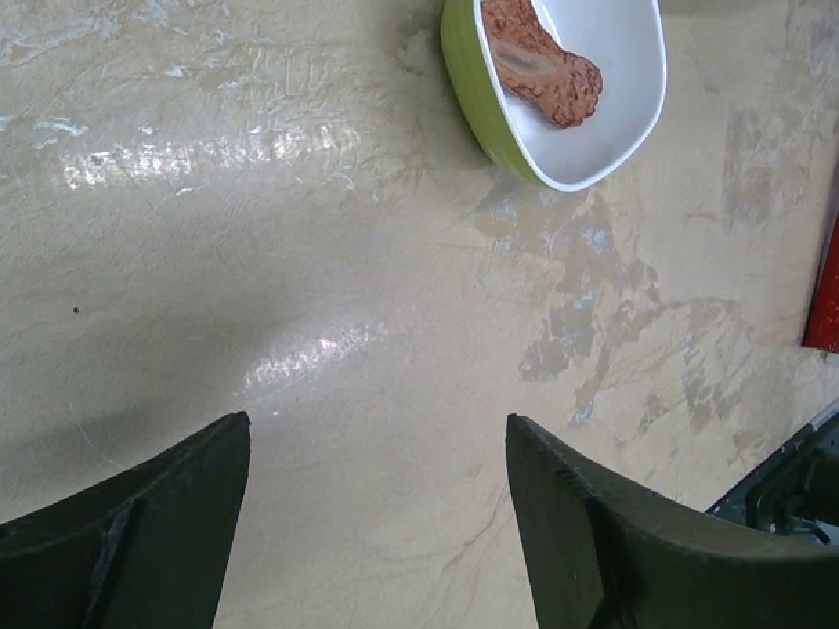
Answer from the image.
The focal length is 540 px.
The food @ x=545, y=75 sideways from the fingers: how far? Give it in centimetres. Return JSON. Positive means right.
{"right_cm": 7.0}
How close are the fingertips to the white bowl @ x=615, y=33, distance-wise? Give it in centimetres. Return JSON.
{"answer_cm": 20.9}
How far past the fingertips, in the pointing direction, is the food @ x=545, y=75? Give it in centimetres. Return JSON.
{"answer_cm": 16.0}
